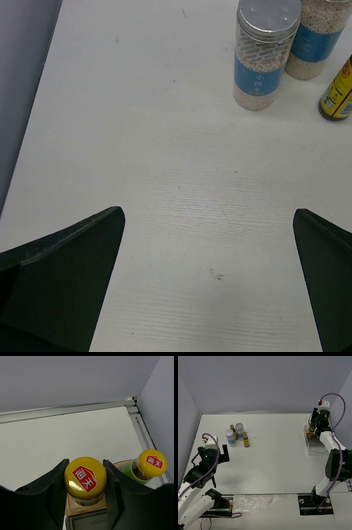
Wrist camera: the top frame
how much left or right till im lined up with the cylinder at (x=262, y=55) 4.6 centimeters right
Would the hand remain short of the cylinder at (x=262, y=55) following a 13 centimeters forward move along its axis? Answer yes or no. yes
